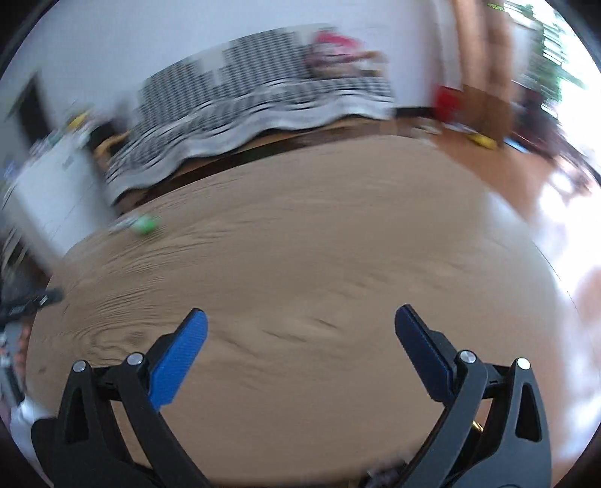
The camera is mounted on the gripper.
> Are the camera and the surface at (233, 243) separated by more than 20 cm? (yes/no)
yes
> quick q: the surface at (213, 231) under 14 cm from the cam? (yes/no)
no
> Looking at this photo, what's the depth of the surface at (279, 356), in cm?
17.6
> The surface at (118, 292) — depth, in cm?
25.9
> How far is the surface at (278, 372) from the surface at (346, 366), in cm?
5.4
